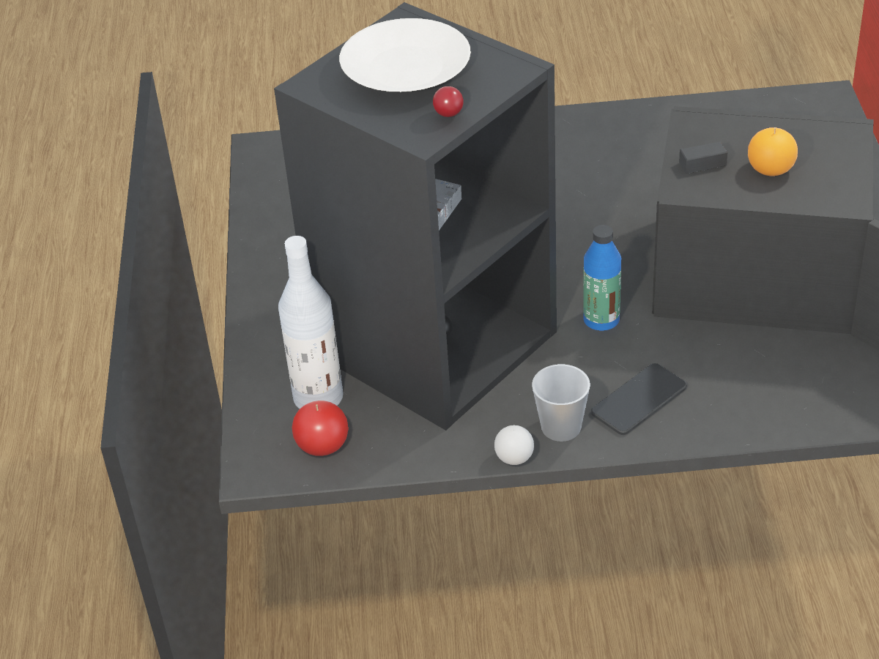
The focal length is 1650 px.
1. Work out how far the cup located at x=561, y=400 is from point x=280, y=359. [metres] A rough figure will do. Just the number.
0.5
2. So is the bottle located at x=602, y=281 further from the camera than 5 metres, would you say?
No.
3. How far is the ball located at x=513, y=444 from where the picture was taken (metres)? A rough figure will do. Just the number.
2.3
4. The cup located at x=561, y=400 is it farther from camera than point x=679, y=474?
No.
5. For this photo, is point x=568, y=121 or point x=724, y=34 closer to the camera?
point x=568, y=121
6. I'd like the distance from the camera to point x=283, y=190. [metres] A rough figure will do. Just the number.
2.9
